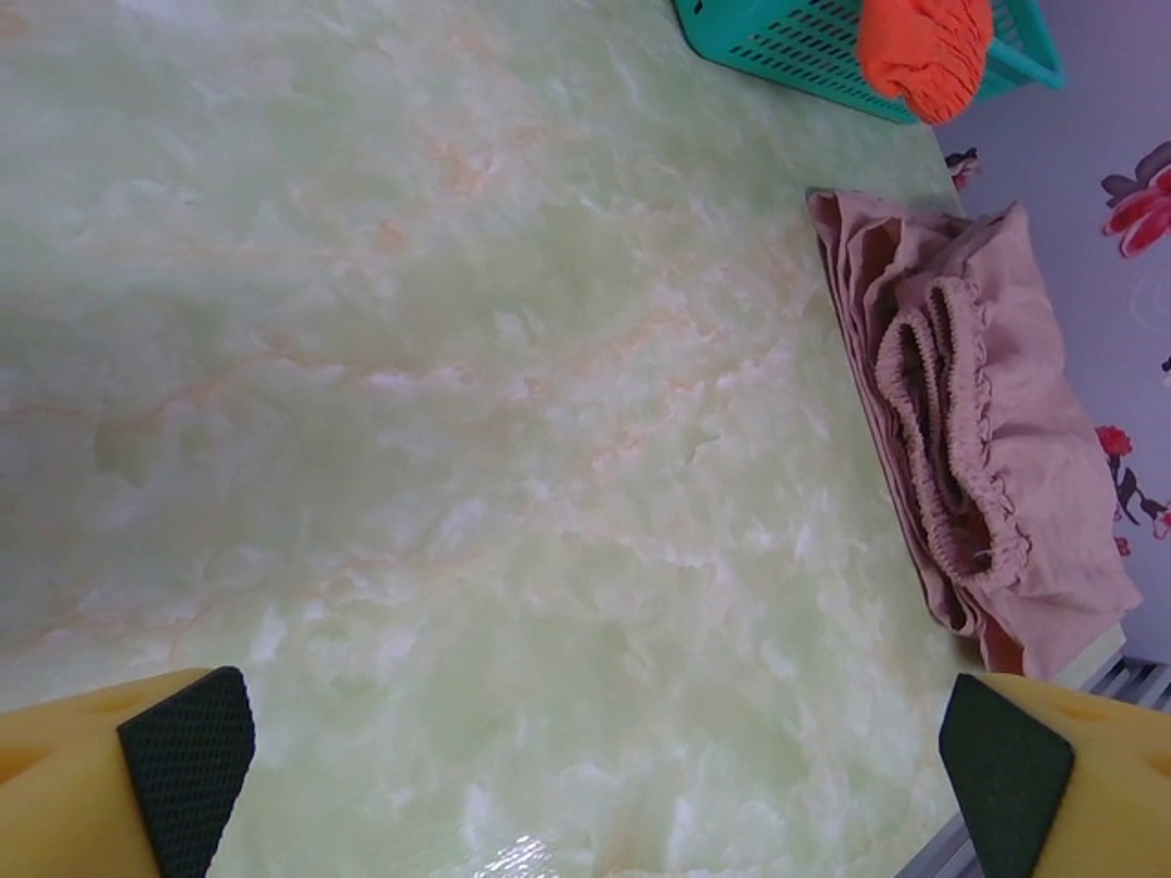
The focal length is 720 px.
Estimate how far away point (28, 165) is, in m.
0.202
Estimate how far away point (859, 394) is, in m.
0.433
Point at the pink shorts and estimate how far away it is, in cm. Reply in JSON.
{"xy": [1025, 405], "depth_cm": 46.2}
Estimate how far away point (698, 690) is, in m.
0.292
